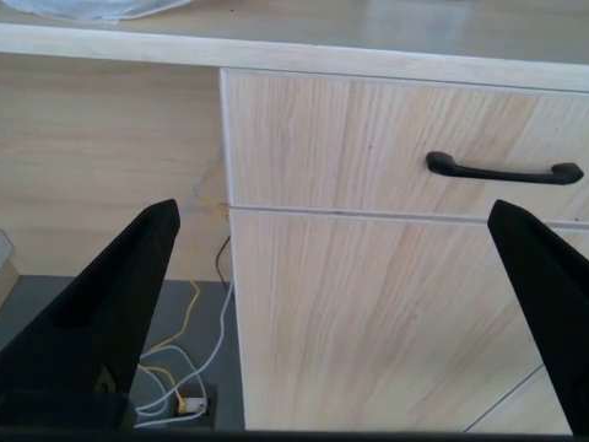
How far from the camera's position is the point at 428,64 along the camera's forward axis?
0.26 meters

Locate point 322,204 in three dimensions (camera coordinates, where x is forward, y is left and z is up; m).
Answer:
(0.370, -0.025, 0.014)

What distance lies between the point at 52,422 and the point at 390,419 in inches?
31.39

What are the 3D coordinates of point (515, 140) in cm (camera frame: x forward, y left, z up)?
(31.3, -17.5, 6.3)

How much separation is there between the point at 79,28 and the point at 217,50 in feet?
0.27

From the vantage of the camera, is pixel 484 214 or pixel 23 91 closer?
pixel 484 214

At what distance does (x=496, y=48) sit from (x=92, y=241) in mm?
1085

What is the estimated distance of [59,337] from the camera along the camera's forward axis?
76mm

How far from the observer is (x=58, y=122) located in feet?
2.73

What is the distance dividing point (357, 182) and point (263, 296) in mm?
199

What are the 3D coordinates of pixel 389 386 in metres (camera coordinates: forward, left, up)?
(0.636, -0.153, -0.267)

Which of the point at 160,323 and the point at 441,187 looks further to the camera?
the point at 160,323

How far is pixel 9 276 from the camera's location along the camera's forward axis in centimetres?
113.6

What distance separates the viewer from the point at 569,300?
0.09 m

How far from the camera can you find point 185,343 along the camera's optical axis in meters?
1.07

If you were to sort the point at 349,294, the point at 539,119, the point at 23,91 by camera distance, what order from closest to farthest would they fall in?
the point at 539,119, the point at 349,294, the point at 23,91

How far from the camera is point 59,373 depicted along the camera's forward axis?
0.07m

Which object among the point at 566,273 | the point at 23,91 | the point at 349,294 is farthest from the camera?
the point at 23,91

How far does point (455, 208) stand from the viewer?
37.5 centimetres

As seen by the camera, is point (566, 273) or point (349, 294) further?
point (349, 294)

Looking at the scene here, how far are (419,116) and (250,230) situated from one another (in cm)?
19.1

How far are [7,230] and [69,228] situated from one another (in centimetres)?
16.6

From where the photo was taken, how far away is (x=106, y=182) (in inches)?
37.12
